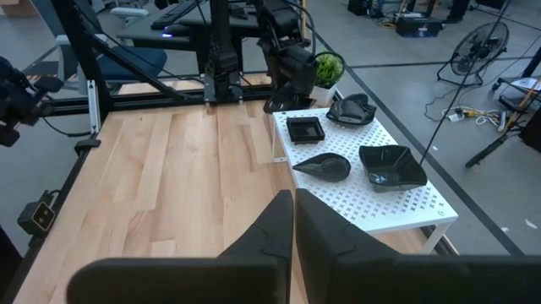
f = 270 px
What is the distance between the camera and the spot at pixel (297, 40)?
About 1.9 feet
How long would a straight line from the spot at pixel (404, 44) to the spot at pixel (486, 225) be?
About 9.9 feet
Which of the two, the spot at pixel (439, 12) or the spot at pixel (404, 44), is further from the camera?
The spot at pixel (439, 12)
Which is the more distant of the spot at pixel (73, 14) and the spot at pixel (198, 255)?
The spot at pixel (73, 14)
